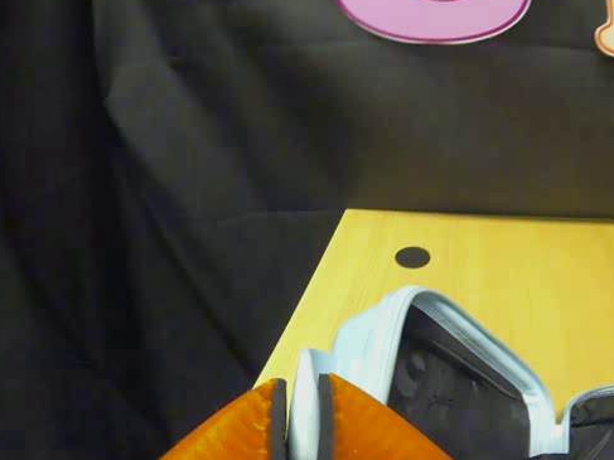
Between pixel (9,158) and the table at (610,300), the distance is 34.2 inches.
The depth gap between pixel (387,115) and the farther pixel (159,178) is 5.0 inches.
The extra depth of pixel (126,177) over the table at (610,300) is 10.2 inches.
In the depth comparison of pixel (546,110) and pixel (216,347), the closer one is pixel (546,110).
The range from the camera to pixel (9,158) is 17.7 inches.
